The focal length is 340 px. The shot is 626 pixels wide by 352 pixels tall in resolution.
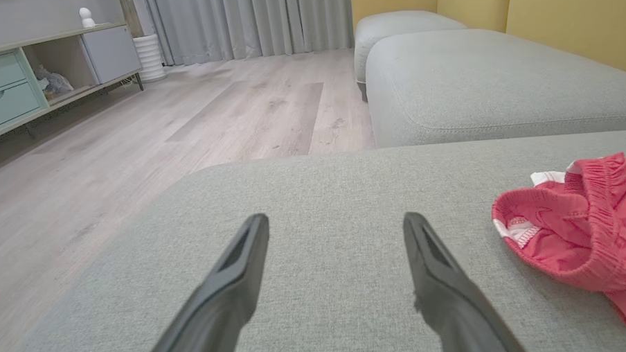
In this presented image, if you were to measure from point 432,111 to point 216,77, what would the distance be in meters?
2.638

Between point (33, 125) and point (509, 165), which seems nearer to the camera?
point (509, 165)

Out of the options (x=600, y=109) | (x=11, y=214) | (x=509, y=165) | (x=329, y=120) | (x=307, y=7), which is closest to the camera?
(x=509, y=165)

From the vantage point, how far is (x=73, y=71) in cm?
229.9

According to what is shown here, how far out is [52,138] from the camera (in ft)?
6.515

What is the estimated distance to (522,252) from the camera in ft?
0.738

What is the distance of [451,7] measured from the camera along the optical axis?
2.184m

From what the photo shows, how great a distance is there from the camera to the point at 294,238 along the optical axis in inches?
11.63

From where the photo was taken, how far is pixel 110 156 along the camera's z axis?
1.620 m

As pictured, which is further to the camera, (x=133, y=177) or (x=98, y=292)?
(x=133, y=177)

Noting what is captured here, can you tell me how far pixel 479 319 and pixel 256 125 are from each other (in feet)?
5.687

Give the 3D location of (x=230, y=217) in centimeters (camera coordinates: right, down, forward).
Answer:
(-8.2, 4.2, 34.7)

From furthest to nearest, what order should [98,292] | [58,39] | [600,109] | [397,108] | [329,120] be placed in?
[58,39] → [329,120] → [397,108] → [600,109] → [98,292]

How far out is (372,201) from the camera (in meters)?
0.326

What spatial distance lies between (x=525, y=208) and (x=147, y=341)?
290mm

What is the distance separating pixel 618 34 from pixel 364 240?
991 mm

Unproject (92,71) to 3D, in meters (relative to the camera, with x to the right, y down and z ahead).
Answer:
(-1.424, -0.678, 2.298)

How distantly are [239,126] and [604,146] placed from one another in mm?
1594

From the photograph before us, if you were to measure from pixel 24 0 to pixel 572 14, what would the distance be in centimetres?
291.4

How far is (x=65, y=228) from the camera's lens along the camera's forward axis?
1104 millimetres

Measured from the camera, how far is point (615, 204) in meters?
0.211

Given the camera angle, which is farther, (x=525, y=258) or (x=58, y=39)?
(x=58, y=39)

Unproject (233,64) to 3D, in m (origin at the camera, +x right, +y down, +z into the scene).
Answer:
(-0.769, -1.087, 3.454)
